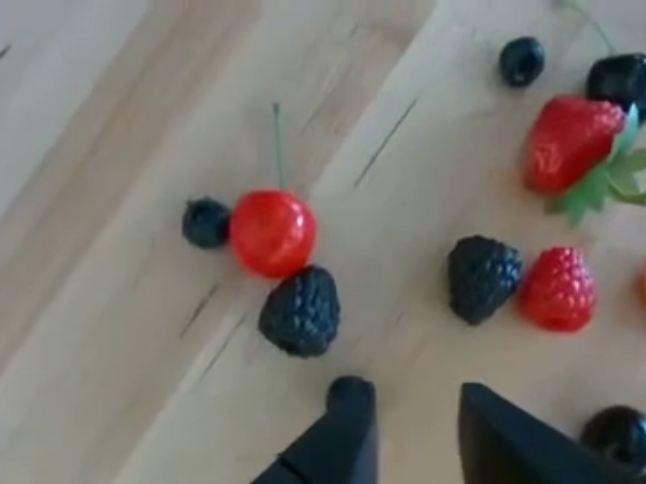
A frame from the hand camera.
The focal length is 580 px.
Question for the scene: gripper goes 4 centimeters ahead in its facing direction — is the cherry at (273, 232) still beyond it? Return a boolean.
true

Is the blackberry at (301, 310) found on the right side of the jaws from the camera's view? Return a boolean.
false

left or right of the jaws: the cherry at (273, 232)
left

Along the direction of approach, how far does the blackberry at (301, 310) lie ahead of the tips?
5.8 centimeters

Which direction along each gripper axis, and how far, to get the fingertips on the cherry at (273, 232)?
left 3.9 centimeters, up 2.1 centimeters, forward 6.7 centimeters

